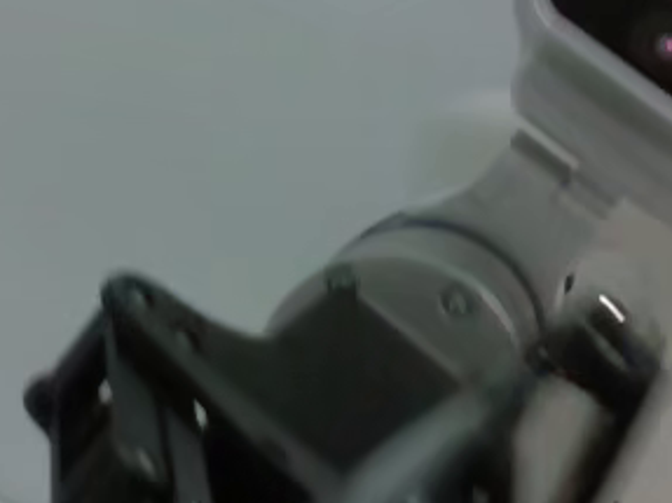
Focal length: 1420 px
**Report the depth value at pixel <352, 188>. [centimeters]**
I'd estimate 77.8 centimeters.

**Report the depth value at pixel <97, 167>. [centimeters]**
I'd estimate 78.3 centimeters.

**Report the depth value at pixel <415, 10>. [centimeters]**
I'd estimate 77.4 centimeters.

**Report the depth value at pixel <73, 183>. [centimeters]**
I'd estimate 78.4 centimeters.

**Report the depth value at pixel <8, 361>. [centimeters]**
I'd estimate 78.9 centimeters.

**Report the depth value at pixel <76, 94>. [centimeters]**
I'd estimate 78.2 centimeters.

